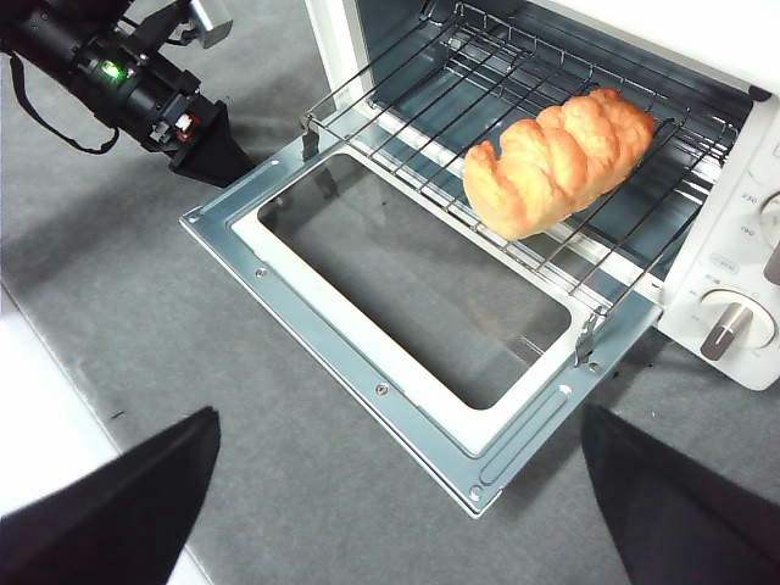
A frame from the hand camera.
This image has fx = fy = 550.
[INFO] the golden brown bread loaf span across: 5.8 centimeters.
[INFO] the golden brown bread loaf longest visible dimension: 10.7 centimeters.
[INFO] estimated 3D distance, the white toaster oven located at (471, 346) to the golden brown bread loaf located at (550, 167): 13.7 centimeters.
